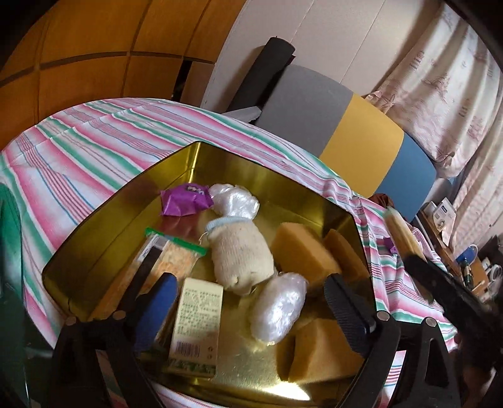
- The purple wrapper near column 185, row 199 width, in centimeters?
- About 3.7 cm
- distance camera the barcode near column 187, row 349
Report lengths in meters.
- About 0.095 m
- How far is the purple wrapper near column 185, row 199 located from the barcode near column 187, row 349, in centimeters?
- About 14.9 cm
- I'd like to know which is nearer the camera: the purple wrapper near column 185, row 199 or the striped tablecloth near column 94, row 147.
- The purple wrapper
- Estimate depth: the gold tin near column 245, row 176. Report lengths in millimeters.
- About 290 mm
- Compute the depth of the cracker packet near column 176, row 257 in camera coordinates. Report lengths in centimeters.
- About 15.2 cm
